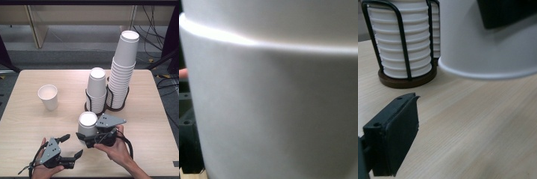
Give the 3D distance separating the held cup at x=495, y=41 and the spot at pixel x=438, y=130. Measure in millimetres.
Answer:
About 140 millimetres.
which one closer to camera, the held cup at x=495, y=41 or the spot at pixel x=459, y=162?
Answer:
The held cup at x=495, y=41.
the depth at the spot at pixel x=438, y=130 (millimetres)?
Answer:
About 197 millimetres.
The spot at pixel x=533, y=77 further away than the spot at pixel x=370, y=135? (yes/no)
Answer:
Yes.
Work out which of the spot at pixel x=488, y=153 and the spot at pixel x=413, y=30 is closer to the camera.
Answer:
The spot at pixel x=488, y=153.
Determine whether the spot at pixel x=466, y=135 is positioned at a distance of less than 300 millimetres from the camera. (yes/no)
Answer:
Yes.
